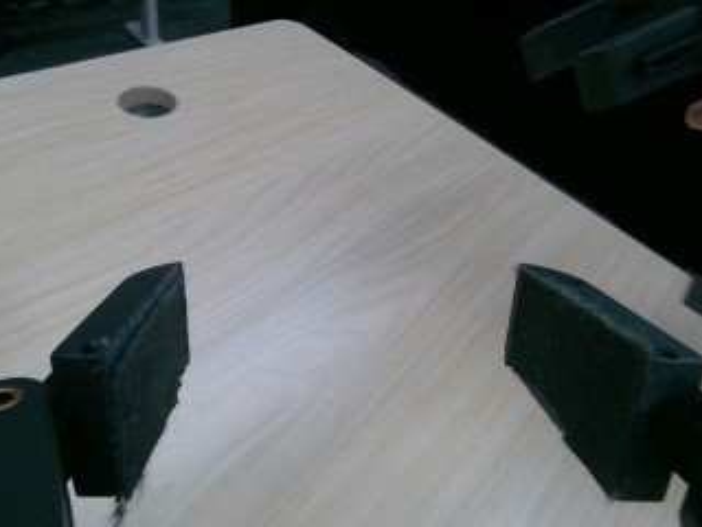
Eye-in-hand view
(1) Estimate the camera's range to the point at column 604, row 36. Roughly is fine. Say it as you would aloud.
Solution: two hundred fifty-six millimetres
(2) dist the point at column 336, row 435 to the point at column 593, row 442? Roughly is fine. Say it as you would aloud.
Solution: one hundred eighty-eight millimetres
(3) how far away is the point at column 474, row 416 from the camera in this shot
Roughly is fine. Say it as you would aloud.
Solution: two hundred eighty-four millimetres
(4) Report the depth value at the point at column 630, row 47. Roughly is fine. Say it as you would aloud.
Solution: two hundred twenty-five millimetres
